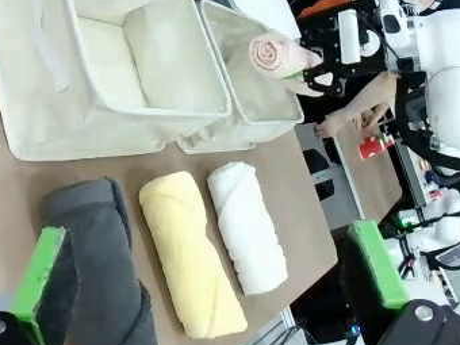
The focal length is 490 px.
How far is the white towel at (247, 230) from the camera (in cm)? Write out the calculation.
True span ≈ 21.3 cm
Opposite edges: (225, 166), (268, 291)
Span in pixels = √((268 - 225)² + (291 - 166)²) = 132 px
Depth = focal length · true span / span in pixels = 490 · 21.3 / 132 = 79.1 cm
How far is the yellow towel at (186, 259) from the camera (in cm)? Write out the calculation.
True span ≈ 6.8 cm
Opposite edges: (163, 268), (214, 249)
Span in pixels = √((214 - 163)² + (268 - 249)²) = 54 px
Depth = focal length · true span / span in pixels = 490 · 6.8 / 54 = 61.7 cm
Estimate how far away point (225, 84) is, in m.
0.675
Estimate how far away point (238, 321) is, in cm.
57.5
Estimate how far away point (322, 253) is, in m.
1.102
